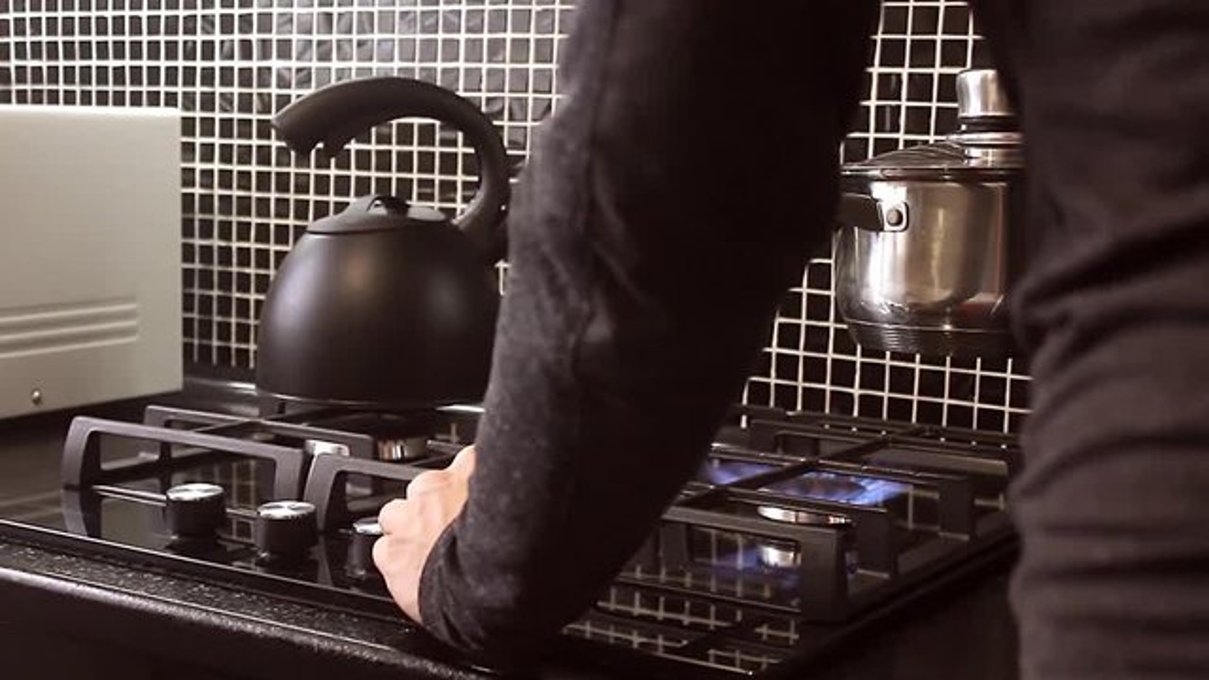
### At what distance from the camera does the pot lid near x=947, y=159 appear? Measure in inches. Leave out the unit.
66.5

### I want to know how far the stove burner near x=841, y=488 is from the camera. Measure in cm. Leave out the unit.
180.0

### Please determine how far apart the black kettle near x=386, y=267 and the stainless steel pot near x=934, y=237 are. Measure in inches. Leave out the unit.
16.8

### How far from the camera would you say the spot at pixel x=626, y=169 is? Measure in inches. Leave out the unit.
49.6

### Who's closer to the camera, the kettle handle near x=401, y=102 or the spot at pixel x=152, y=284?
kettle handle near x=401, y=102

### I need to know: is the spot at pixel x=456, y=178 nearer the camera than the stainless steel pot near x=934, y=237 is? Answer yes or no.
No

